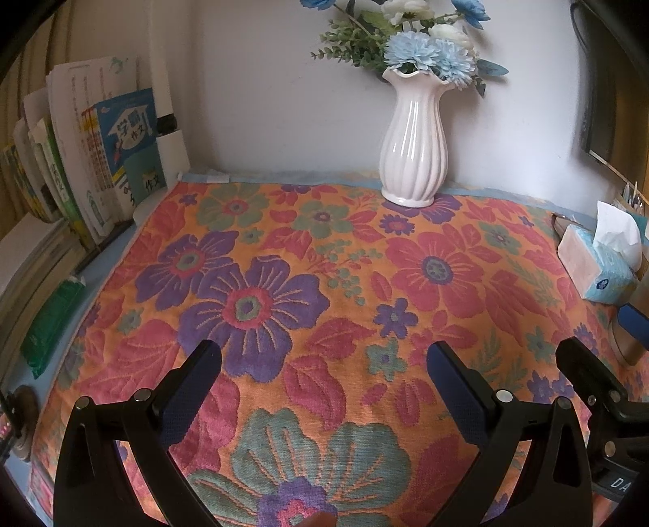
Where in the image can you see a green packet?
(53, 324)

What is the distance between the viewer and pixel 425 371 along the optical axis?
0.441 feet

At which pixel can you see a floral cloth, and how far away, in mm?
[333,292], 184 mm

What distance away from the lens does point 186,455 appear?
9.2cm

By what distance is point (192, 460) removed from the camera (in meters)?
0.091

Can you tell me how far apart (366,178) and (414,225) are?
12.9cm

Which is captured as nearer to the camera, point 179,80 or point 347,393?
point 347,393

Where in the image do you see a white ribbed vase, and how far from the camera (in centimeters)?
(414, 142), 23.0 centimeters

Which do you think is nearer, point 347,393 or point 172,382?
point 172,382

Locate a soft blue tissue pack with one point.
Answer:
[600,264]

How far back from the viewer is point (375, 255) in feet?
0.710

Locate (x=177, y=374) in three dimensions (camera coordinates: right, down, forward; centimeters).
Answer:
(-5.2, 3.7, 7.4)

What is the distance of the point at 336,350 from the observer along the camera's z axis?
0.486ft

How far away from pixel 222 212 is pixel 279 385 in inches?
8.60

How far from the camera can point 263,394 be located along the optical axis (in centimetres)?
12.6

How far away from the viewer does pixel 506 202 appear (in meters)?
0.304

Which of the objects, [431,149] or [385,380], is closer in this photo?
[385,380]

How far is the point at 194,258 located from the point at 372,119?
0.307 metres

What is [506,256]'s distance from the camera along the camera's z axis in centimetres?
21.4

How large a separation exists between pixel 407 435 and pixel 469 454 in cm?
4.1

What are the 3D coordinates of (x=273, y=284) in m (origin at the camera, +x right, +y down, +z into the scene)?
(-0.037, 0.011, 0.190)
